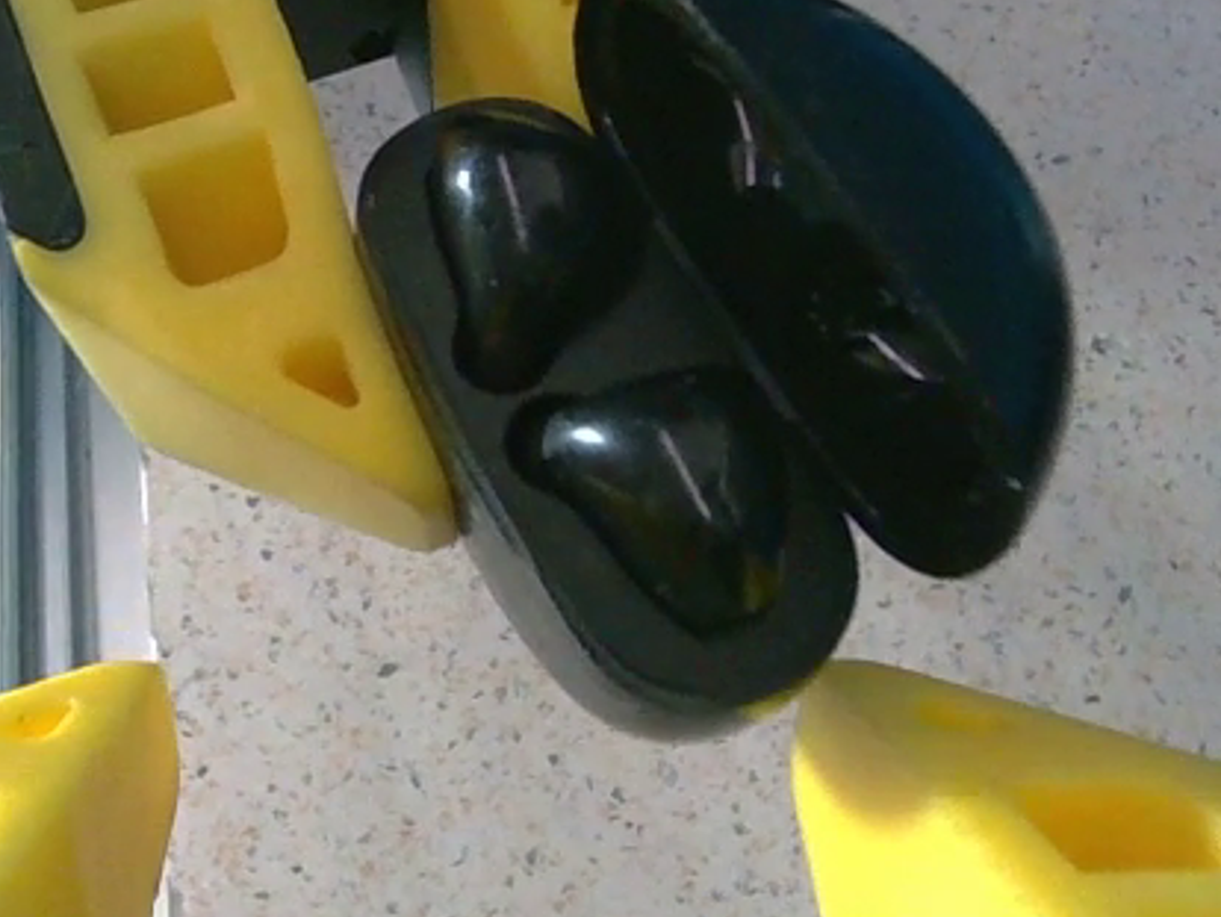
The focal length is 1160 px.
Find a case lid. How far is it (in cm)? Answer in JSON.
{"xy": [856, 216], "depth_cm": 6.6}
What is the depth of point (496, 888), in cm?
27.8
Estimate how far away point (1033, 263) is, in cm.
6.6
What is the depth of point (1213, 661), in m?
0.286
